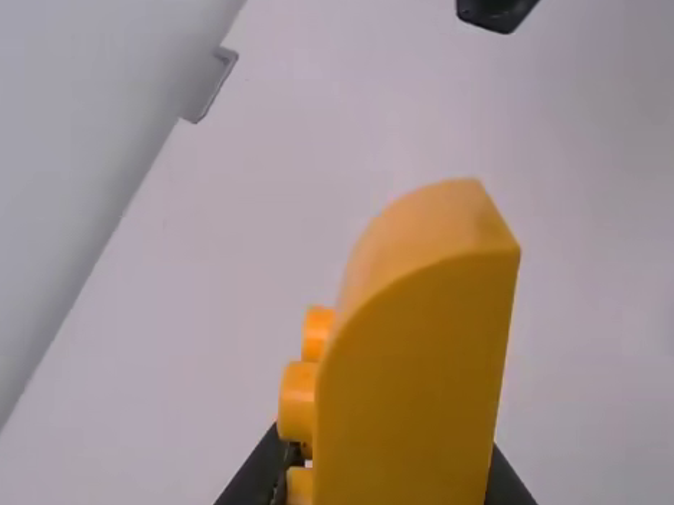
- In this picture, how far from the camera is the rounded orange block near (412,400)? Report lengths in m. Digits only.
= 0.063
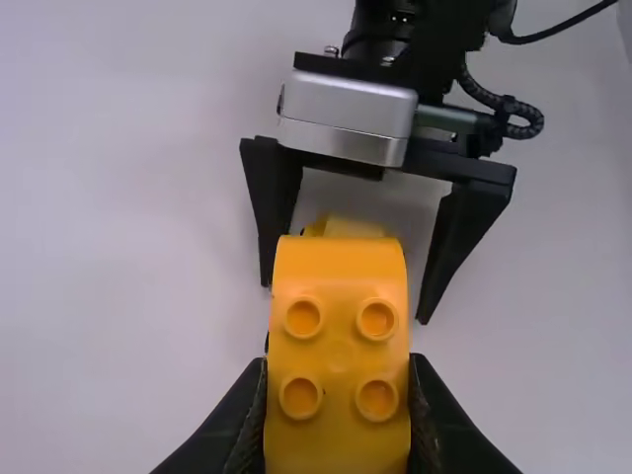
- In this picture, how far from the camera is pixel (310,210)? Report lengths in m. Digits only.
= 0.248
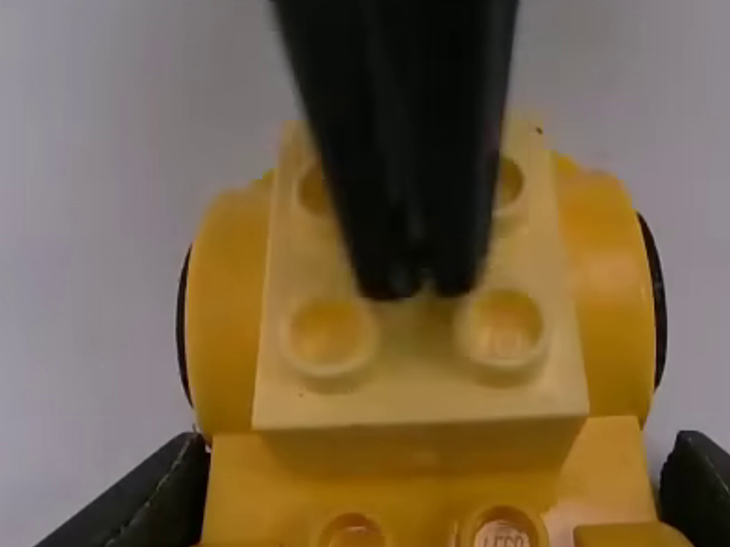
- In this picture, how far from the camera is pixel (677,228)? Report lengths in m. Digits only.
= 0.118
